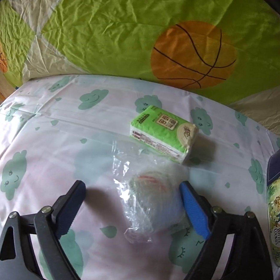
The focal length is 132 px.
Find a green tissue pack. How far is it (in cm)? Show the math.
Position in the image: (164, 133)
Edges: (134, 118), (192, 146)
Size in the image = sqrt((192 - 134)^2 + (146 - 118)^2) = 64 px
Actual size: about 6.8 cm
Distance from the camera = focal length * actual size / size in the image = 132 * 6.8 / 64 = 14.0 cm
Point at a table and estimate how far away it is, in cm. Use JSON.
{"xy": [34, 150], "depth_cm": 13.6}
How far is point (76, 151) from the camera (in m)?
0.141
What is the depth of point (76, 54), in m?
0.196
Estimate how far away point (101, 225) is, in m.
0.097
